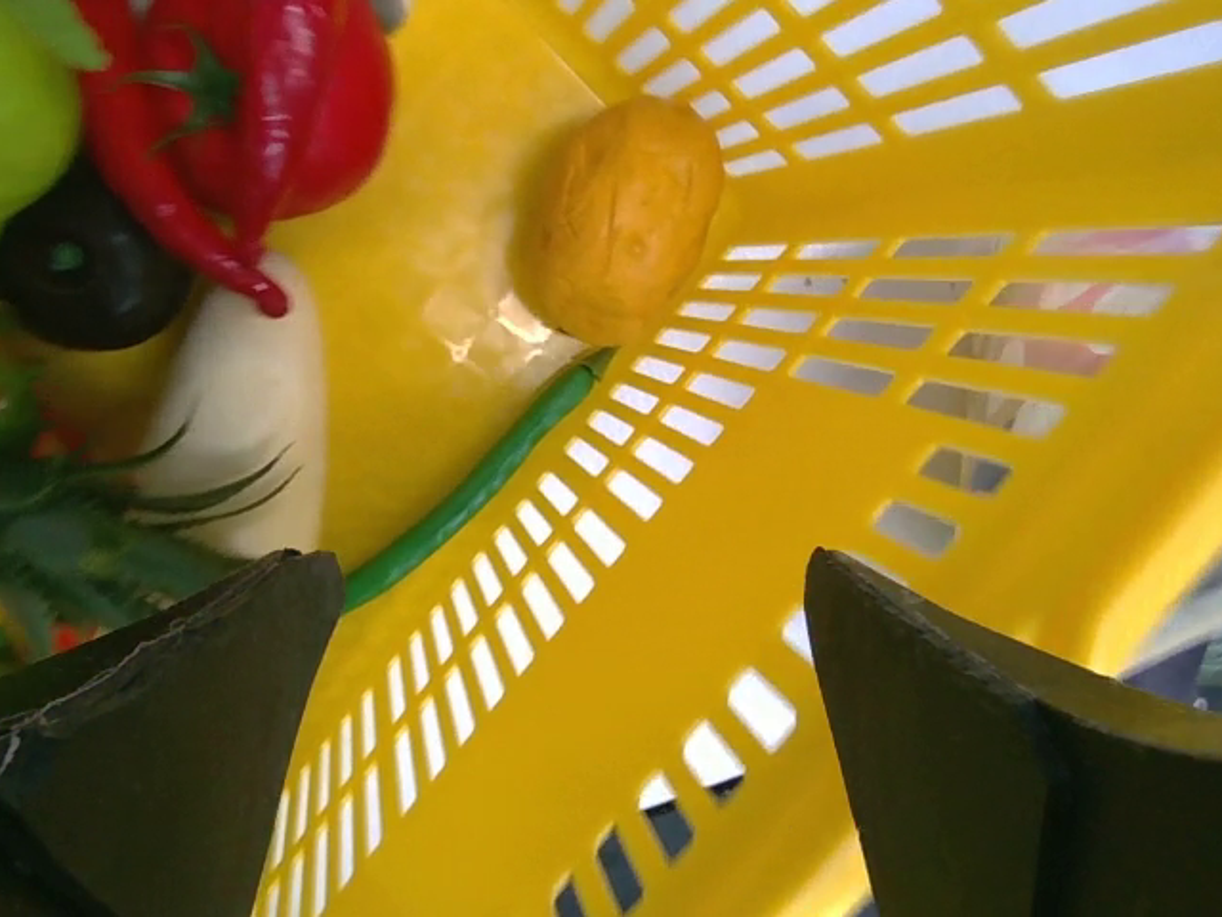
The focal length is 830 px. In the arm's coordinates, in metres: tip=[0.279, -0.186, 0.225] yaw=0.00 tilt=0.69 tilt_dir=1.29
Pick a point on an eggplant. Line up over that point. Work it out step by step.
Eggplant: pixel (96, 287)
Where the gripper would land: (455, 413)
Error right in the image ≈ -0.115 m
Error up in the image ≈ 0.050 m
Image right, in the arm's axes = (cos(yaw), sin(yaw)) = (cos(0.00), sin(0.00)) = (1.000, 0.000)
Image up, in the arm's axes = (-sin(yaw), cos(yaw)) = (0.000, 1.000)
Move = error right × image right + error up × image up = -0.115 × (1.000, 0.000) + 0.050 × (0.000, 1.000) = (-0.115, 0.050) m
Target = tip + move = (0.279, -0.186) + (-0.115, 0.050) = (0.164, -0.136) m
Length of the move = √((-0.115)² + 0.050²) = 0.125 m
Lined up before the move (within 0.02 m)? 0.125 ≥ 0.02, so no
